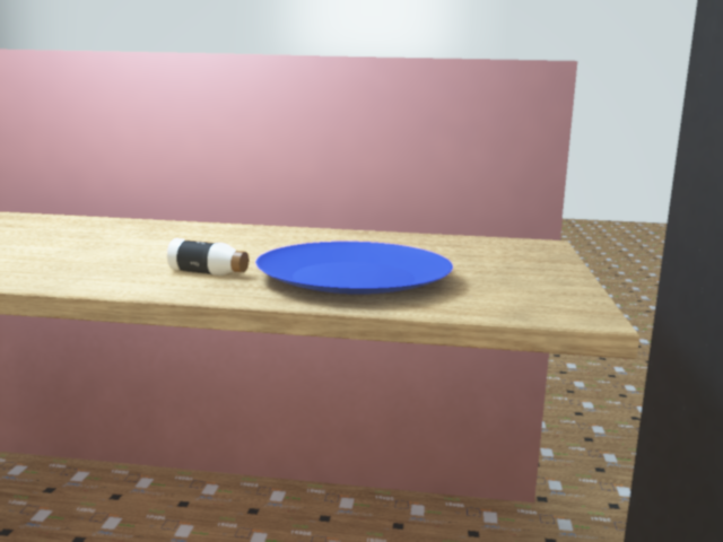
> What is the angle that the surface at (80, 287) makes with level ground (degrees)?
roughly 0°
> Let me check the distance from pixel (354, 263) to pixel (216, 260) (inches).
roughly 8.2in
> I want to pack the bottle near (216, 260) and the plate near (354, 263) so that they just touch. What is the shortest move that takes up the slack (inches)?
roughly 0.4in
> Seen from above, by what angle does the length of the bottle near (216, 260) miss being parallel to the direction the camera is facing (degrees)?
roughly 72°
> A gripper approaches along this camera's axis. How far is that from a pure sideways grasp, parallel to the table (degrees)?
roughly 14°
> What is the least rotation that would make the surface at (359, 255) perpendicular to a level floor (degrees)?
roughly 70°
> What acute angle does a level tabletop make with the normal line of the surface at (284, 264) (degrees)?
roughly 70°
